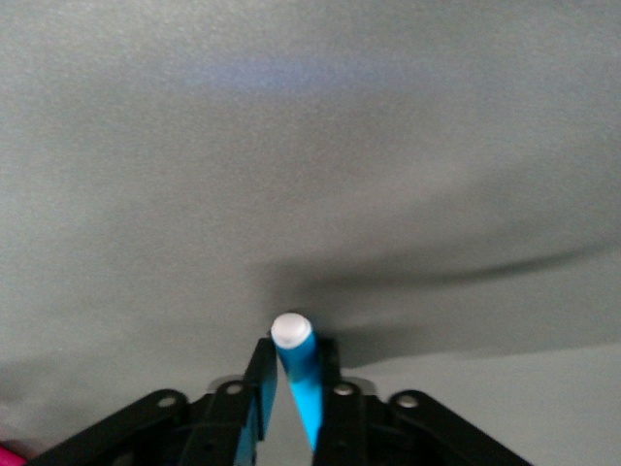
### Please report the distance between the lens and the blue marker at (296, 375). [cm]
14.5 cm.

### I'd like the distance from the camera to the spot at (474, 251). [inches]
4.5 in.

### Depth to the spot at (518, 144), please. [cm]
9.4 cm.

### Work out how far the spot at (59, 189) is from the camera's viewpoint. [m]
0.118 m.

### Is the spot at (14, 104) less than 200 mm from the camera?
Yes.

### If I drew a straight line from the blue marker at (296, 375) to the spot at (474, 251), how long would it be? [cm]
8.0 cm.

